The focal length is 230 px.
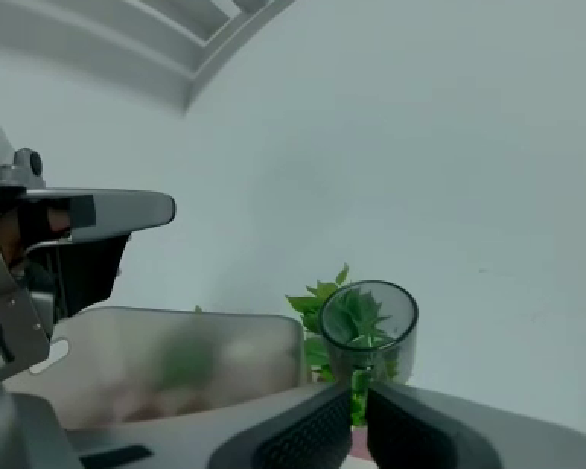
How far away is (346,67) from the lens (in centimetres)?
51.1

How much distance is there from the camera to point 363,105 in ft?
1.586

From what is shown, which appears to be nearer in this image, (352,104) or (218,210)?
(352,104)

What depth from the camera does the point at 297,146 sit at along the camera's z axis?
568 millimetres

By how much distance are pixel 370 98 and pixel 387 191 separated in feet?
0.743

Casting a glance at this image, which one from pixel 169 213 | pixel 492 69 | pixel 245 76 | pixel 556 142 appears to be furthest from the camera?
pixel 245 76

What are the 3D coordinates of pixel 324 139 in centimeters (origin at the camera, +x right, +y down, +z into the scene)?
(6.7, -22.4, 52.9)

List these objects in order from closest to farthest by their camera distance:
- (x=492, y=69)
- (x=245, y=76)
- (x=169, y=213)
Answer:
(x=169, y=213) → (x=492, y=69) → (x=245, y=76)

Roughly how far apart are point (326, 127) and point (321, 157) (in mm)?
76

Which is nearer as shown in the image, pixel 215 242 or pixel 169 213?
pixel 169 213

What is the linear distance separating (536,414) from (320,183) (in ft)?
2.458

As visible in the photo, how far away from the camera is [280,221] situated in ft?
1.912

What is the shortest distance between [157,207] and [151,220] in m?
0.010

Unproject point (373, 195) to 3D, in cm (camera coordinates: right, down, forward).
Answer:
(16.5, -8.5, 46.1)

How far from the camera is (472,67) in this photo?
35.1 cm

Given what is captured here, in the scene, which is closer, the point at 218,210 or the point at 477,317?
the point at 477,317

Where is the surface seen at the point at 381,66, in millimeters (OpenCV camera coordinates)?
(180, -407, 464)

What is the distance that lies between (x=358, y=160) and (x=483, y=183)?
26.5 centimetres

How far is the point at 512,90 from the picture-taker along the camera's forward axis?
1.003 ft

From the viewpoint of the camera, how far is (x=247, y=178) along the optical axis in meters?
0.650

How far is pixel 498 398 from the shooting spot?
27.9cm

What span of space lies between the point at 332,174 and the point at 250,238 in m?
0.275

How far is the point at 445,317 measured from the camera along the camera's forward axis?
368mm
